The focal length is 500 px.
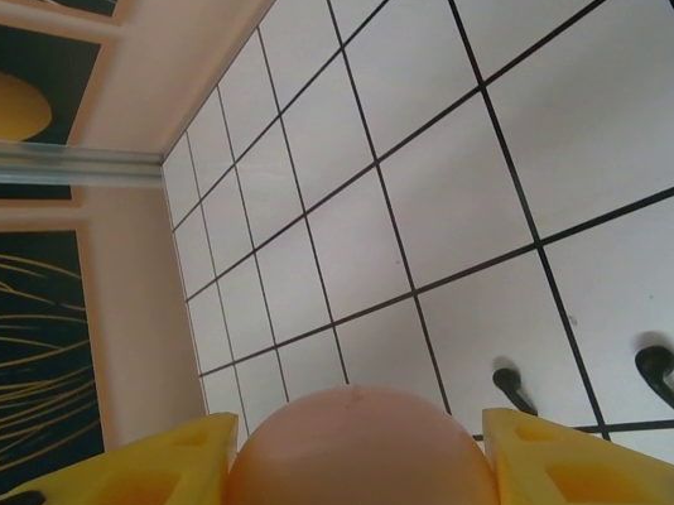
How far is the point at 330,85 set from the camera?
1.334 ft

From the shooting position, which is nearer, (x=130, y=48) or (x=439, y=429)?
(x=439, y=429)

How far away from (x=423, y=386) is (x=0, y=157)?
0.613m

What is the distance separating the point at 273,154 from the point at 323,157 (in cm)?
7.9

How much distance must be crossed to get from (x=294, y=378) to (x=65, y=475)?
1.359 feet

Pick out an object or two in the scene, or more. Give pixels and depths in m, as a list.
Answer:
- tiled table [605, 135]: 0.240 m
- pink charging case [357, 476]: 0.076 m

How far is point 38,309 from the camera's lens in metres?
0.632

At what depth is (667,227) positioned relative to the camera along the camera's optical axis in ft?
0.724

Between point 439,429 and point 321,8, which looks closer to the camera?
point 439,429

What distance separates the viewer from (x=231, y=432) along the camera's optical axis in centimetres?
8.4

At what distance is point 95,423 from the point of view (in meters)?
0.626

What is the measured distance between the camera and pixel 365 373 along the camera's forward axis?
391mm

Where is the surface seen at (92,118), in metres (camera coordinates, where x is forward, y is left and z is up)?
(0.637, 0.309, 0.170)

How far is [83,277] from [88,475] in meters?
0.677

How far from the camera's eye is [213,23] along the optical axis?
522mm

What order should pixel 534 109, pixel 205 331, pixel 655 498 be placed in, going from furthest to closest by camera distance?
pixel 205 331 → pixel 534 109 → pixel 655 498

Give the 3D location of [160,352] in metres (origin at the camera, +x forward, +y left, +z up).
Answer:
(0.681, 0.239, -0.136)

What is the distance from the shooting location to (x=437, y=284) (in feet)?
1.083
